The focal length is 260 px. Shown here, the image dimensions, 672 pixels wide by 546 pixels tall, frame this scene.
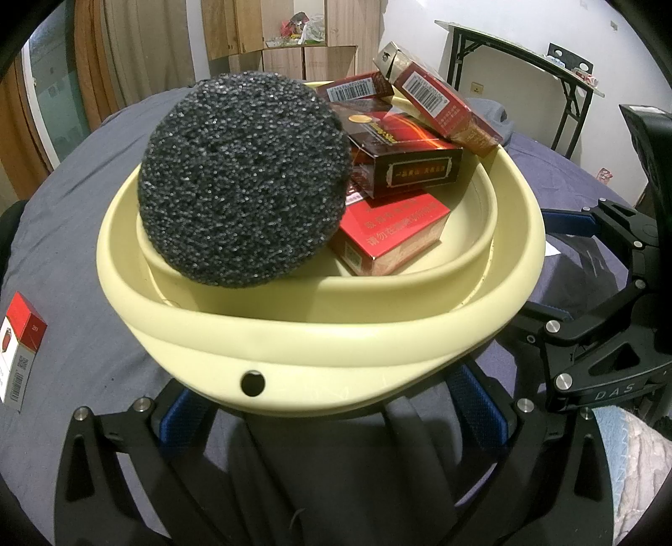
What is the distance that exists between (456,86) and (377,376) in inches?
87.65

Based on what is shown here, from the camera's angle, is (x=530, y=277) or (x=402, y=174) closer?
(x=530, y=277)

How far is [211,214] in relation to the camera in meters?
0.061

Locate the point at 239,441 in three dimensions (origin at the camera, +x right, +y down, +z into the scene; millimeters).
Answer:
(-35, 62, 80)

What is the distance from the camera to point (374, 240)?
0.361 feet

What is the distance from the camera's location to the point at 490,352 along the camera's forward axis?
0.359 feet

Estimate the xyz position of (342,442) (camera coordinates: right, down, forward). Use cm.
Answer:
(0.5, 6.2, 8.5)

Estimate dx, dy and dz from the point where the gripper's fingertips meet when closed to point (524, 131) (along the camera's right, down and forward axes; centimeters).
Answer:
(157.5, -124.5, 122.2)

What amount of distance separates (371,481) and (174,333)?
0.283ft

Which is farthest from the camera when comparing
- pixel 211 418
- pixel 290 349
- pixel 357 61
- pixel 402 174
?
pixel 357 61

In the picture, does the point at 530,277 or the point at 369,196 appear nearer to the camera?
the point at 530,277

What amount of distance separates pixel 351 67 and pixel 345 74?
0.226 feet

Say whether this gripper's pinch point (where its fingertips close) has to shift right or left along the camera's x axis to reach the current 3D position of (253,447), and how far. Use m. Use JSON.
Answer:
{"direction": "left", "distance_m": 0.029}

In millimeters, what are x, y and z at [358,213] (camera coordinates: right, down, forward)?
(13, -32, 118)

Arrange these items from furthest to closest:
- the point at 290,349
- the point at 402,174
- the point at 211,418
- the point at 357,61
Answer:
1. the point at 357,61
2. the point at 402,174
3. the point at 211,418
4. the point at 290,349

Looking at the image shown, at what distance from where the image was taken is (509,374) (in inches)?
4.02

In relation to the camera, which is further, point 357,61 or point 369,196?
point 357,61

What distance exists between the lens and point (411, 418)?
79mm

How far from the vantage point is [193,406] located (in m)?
0.074

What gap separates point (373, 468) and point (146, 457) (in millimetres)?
78

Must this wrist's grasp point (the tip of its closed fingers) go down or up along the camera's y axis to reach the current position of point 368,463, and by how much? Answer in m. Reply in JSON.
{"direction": "down", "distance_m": 0.035}

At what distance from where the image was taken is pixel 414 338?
6.0 cm

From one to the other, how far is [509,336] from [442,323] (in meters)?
0.087

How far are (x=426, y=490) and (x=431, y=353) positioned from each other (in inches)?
2.13

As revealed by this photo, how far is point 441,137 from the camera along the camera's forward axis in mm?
123

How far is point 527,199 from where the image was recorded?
9.2 centimetres

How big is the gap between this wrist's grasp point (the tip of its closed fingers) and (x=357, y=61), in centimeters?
180.1
